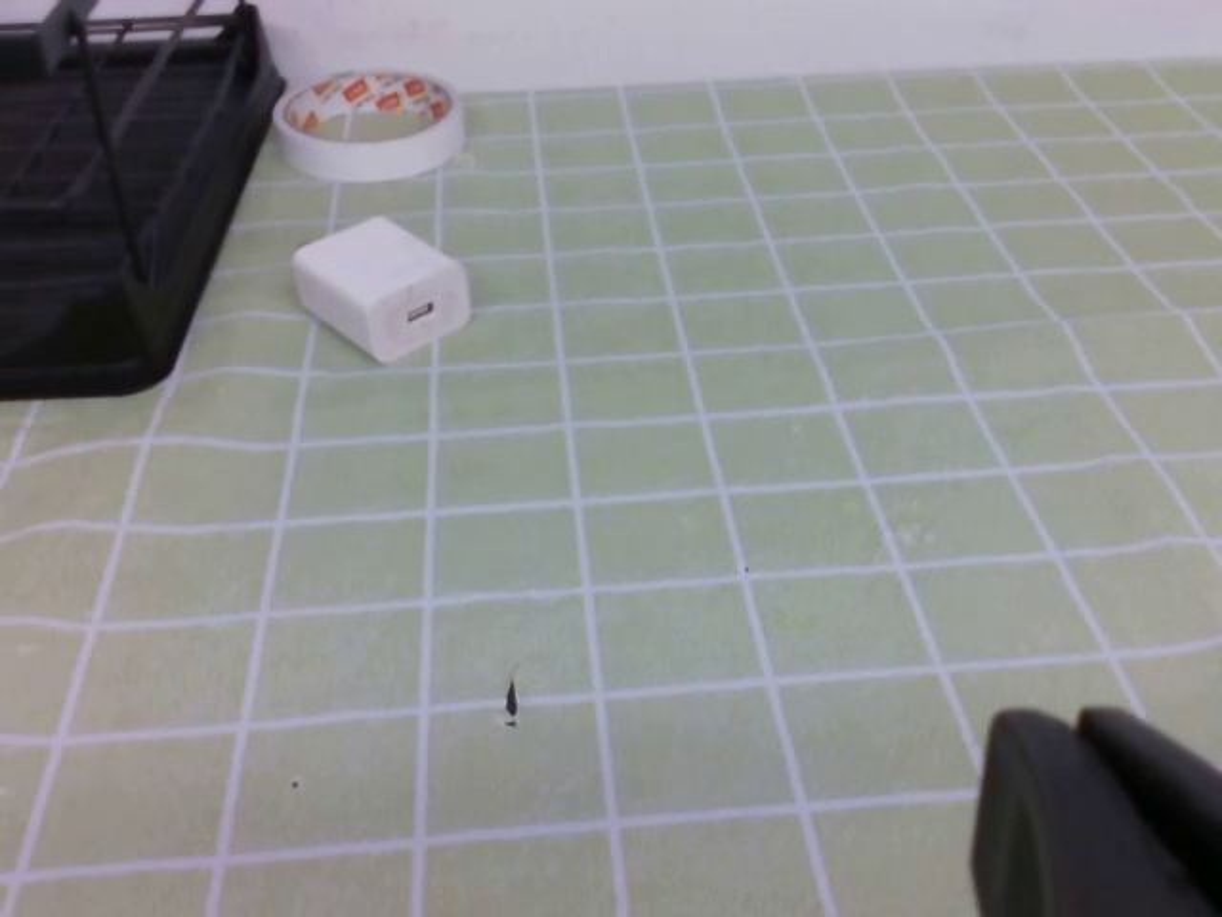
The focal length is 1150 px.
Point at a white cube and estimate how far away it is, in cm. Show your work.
Location: (379, 285)
Edges: (316, 241), (448, 332)
Size in the image = √((448 − 316)² + (332 − 241)²) = 160 px
True size ≈ 6.2 cm
Depth = focal length × true size ÷ size in the image = 1150 × 6.2 ÷ 160 = 44.6 cm
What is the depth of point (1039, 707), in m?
0.314
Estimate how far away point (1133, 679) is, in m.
0.322
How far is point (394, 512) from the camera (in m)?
0.373
